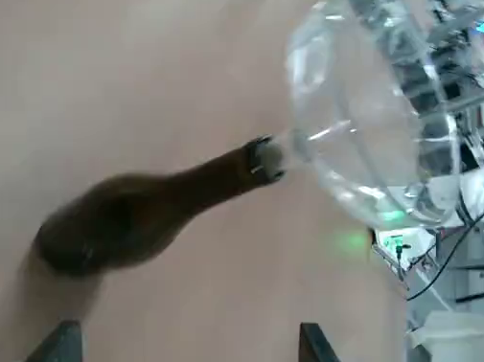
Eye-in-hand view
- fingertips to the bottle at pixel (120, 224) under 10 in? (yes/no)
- Yes.
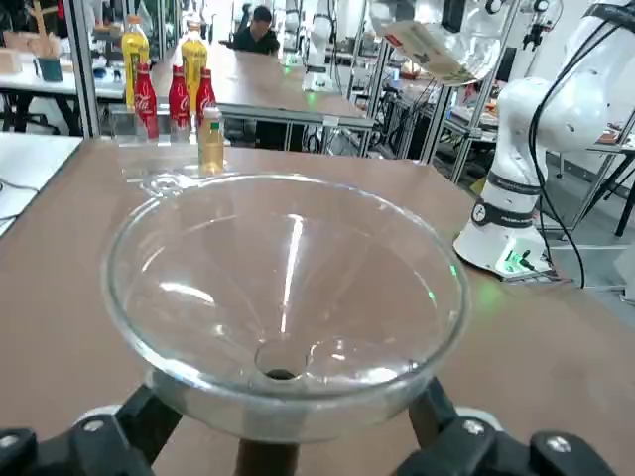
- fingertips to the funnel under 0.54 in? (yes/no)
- No.
